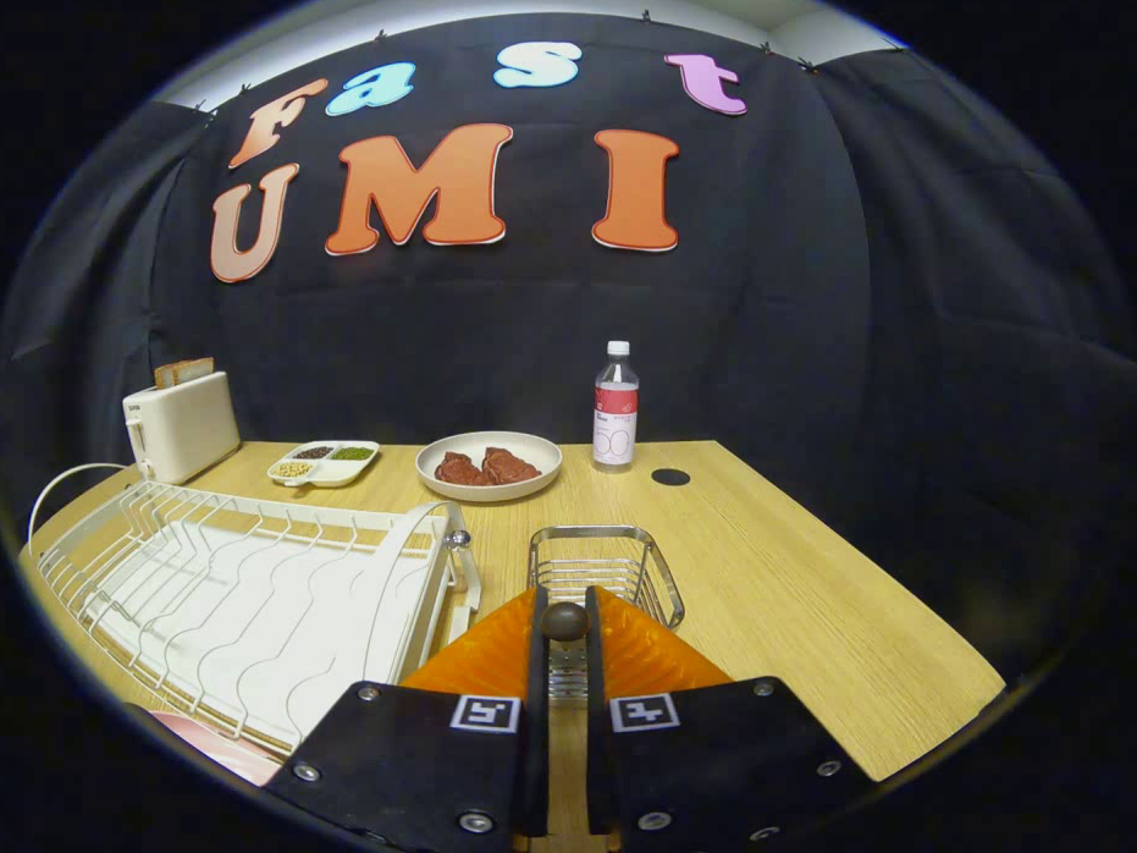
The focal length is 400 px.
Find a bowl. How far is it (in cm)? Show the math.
Location: (533, 447)
Endpoints: (417, 466), (559, 466)
Size in pixels = 559 − 417 = 142 px
Real size ≈ 18.9 cm
Depth = focal length × real size / size in pixels = 400 × 18.9 / 142 = 53.2 cm
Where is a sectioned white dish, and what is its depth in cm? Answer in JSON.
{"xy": [332, 472], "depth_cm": 46.4}
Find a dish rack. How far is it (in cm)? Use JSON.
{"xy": [255, 600], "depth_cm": 21.3}
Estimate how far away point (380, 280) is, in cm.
61.6
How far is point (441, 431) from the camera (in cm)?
70.3
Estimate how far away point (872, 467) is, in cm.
64.3
